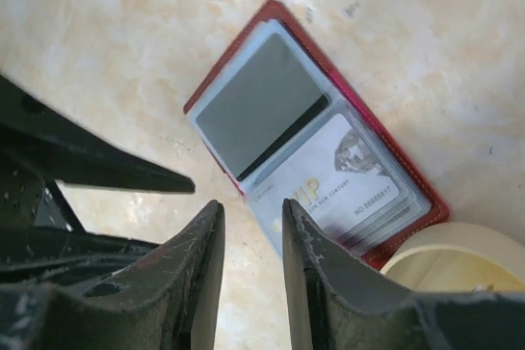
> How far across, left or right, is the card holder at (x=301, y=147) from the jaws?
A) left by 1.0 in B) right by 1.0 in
B)
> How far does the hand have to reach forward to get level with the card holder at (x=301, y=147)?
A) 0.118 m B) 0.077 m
B)
